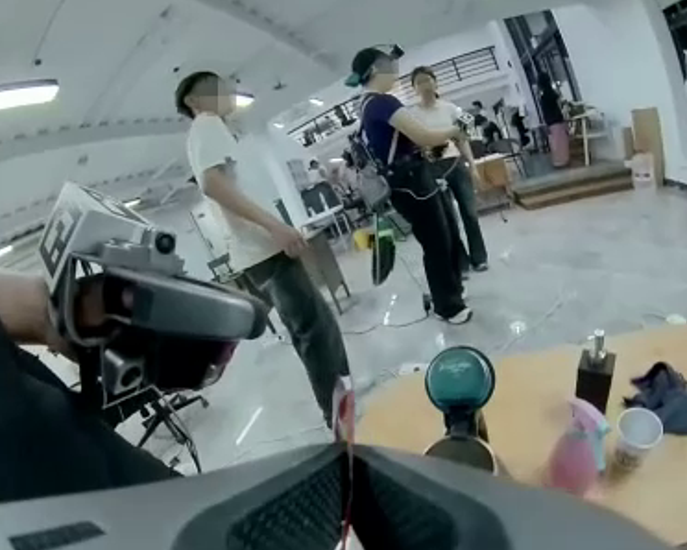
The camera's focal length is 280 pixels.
Looking through the camera, the spot at (x=405, y=338) is about 176.4 cm away.
Looking through the camera, the spot at (x=591, y=425) is about 23.0 cm away.
The real-world distance between the teapot at (x=458, y=449) and the spot at (x=161, y=115) is approximately 409.6 cm.
